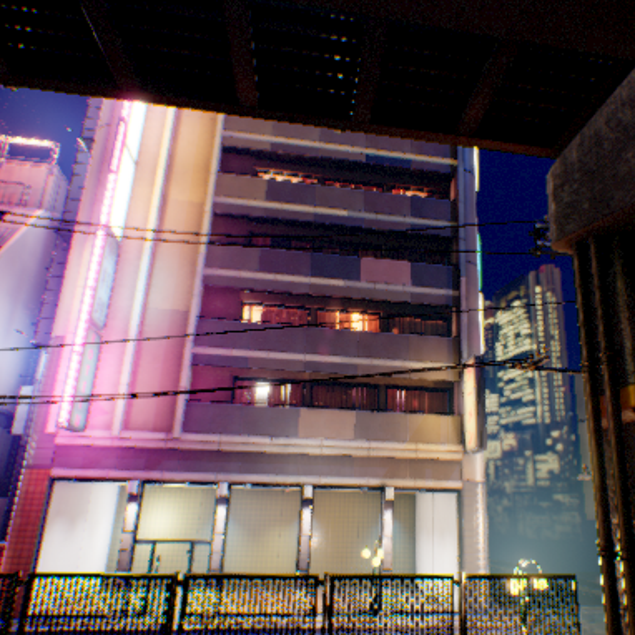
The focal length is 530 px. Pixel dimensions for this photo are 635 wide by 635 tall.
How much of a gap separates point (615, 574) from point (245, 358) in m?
14.8

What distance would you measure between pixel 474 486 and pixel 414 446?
2697 mm

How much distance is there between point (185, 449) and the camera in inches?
750

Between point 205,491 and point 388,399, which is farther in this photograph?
point 205,491

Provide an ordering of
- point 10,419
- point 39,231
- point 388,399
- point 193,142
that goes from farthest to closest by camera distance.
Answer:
point 39,231, point 10,419, point 193,142, point 388,399

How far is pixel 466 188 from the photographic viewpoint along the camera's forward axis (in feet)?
76.4

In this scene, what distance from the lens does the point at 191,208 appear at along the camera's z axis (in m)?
22.3

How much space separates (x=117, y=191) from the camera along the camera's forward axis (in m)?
20.5

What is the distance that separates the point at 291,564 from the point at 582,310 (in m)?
20.8

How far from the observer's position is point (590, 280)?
8417 mm

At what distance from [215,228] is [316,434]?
984 centimetres

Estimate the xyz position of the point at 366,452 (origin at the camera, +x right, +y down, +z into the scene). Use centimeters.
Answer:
(185, 496, 1907)

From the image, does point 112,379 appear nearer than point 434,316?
Yes

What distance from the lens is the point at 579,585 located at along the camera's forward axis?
24.7 metres

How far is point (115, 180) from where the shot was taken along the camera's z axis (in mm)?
20625

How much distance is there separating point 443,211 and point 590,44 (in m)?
17.7

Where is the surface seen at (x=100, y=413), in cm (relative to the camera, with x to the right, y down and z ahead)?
(-731, 335, 1938)

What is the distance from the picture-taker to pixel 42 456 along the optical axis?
740 inches

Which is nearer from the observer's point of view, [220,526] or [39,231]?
[220,526]

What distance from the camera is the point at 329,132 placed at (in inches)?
932

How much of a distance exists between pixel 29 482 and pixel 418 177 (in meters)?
19.4

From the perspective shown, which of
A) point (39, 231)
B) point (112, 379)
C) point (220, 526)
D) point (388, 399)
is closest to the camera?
point (220, 526)

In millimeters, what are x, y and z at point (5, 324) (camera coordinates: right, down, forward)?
(-13056, 415, 24809)
